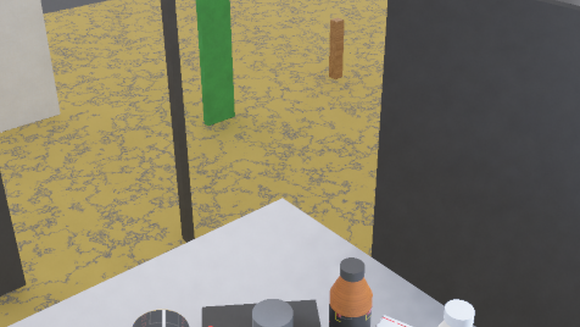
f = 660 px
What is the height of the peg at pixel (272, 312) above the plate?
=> 4.8 cm.
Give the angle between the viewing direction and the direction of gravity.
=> 59°.
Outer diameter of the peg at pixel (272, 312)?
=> 5.2 cm.
